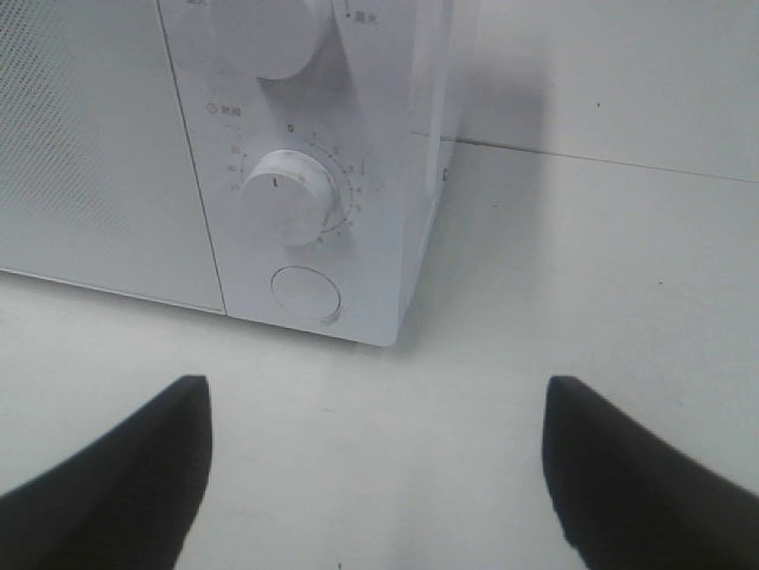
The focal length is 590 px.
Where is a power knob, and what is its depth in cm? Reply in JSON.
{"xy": [269, 38], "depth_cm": 19.3}
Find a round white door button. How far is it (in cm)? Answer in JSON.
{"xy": [306, 293], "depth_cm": 29.3}
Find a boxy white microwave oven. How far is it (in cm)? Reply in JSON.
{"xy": [238, 159], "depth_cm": 24.9}
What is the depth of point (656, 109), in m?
0.567
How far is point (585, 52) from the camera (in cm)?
66.6
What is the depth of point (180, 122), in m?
0.245
